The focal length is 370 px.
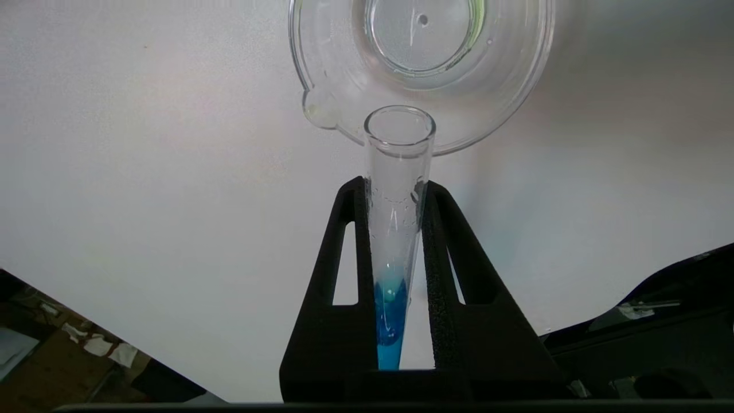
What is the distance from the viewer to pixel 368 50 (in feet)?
0.56

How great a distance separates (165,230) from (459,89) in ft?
0.74

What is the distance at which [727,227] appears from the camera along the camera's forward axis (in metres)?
0.19

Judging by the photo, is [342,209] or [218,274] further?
[218,274]

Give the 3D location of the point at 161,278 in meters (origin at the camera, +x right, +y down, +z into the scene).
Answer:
(-0.168, 0.062, 0.306)

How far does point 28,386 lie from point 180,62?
2331 millimetres

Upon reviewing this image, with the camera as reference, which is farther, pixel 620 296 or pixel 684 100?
pixel 620 296

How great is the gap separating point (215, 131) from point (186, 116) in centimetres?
1.8

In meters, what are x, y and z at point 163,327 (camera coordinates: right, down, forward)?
(-0.193, 0.119, 0.354)

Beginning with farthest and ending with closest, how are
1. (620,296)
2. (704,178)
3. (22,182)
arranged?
1. (22,182)
2. (620,296)
3. (704,178)

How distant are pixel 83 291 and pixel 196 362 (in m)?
0.13

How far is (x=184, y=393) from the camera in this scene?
1.88 m

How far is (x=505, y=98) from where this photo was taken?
0.17m

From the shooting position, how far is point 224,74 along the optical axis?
0.628ft

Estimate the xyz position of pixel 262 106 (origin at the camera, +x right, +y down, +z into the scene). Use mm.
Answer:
(-54, -52, 198)

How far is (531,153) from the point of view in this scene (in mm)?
184

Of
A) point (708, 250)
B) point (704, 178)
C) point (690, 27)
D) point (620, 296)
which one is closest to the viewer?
point (690, 27)

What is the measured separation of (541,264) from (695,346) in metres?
0.12

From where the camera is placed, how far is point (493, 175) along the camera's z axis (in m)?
0.20

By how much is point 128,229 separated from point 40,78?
0.370ft

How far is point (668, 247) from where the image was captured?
20.0cm

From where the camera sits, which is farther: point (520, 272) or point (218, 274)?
point (218, 274)

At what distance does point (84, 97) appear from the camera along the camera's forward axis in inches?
8.52
